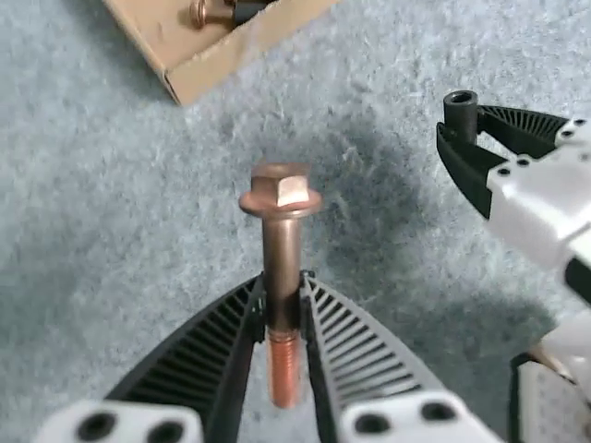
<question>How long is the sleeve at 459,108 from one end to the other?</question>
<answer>Roughly 2.7cm.</answer>
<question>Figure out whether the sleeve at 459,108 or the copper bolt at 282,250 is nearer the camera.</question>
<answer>The copper bolt.</answer>
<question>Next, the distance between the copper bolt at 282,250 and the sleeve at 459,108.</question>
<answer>Roughly 16.6cm.</answer>
